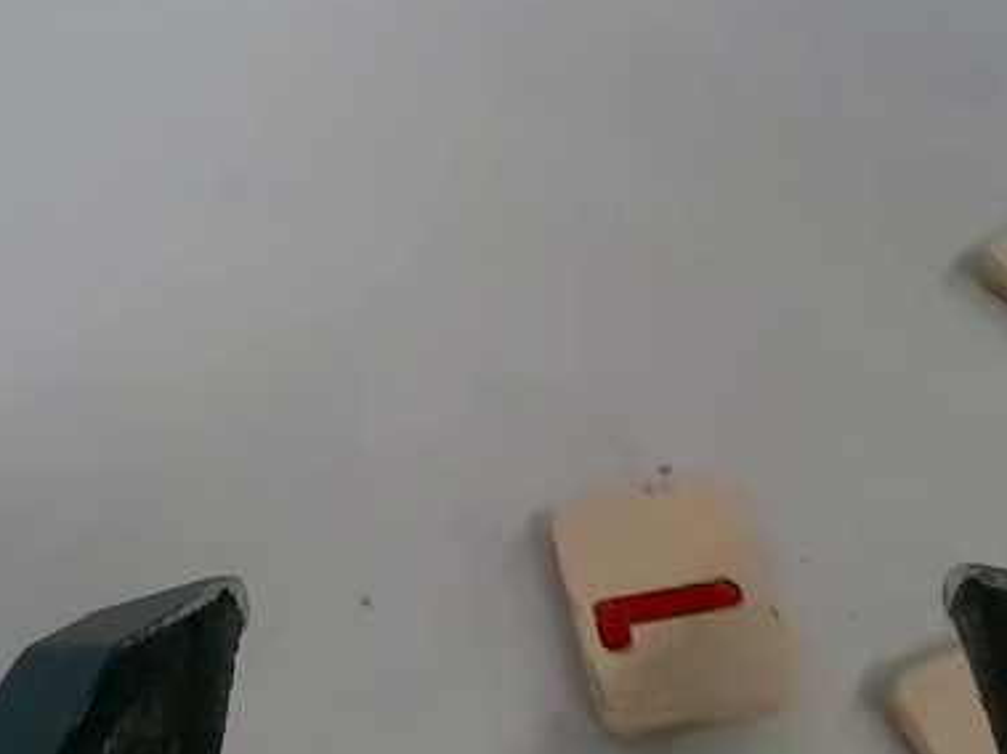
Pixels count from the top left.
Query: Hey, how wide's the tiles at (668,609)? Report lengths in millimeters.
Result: 29
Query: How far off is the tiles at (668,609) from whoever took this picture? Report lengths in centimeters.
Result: 14.6
